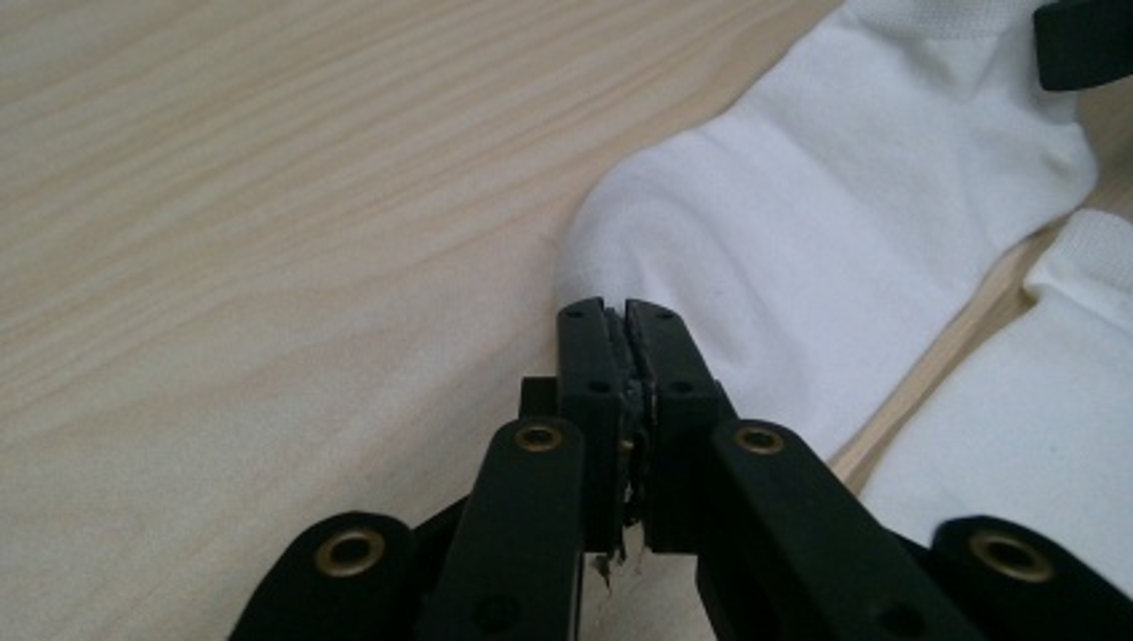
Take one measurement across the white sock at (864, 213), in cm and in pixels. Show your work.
True size ≈ 8.0 cm
Edge pixels: (744, 98), (960, 306)
Size in pixels = √((960 - 744)² + (306 - 98)²) = 300 px
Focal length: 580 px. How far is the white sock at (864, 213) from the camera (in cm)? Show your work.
Depth = focal length × true size / size in pixels = 580 × 8.0 / 300 = 15.5 cm
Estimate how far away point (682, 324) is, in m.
0.09
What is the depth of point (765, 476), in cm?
6.4
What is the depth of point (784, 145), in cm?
16.4
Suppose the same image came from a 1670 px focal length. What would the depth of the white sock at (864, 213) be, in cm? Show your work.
Depth = focal length × true size / size in pixels = 1670 × 8.0 / 300 = 44.5 cm
